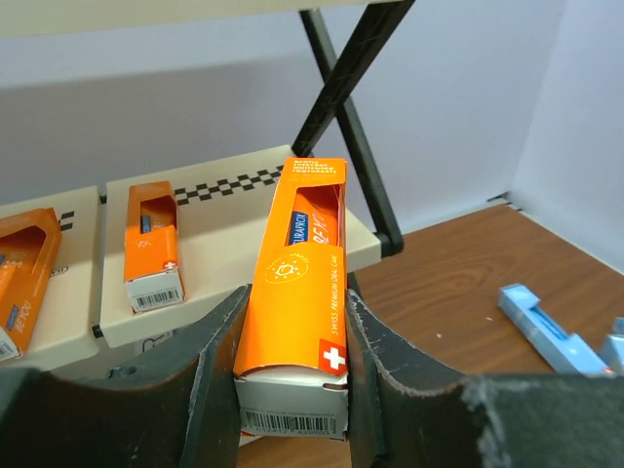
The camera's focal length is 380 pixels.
(1) What is the depth value of the spot at pixel column 487, row 181 (m)? Reply in plain English.
Solution: 0.807 metres or so.
(2) How far does the camera sit from the spot at pixel column 198, row 341 (m)? Reply in plain English.
Solution: Roughly 0.092 metres.
(3) what is distance of the spot at pixel column 194, row 201 to the camera
I need it in m. Reply in plain English.
Solution: Depth: 0.412 metres.
(4) What's the extra depth of the spot at pixel column 516, row 100 beyond the spot at pixel column 453, row 311 (m)? Reply in plain English.
Solution: The spot at pixel column 516, row 100 sits 0.150 metres further back.
(5) Tell me the distance from the viewpoint to the spot at pixel column 609, row 156. I need it in m. Reply in plain English.
Solution: Estimated at 0.650 metres.
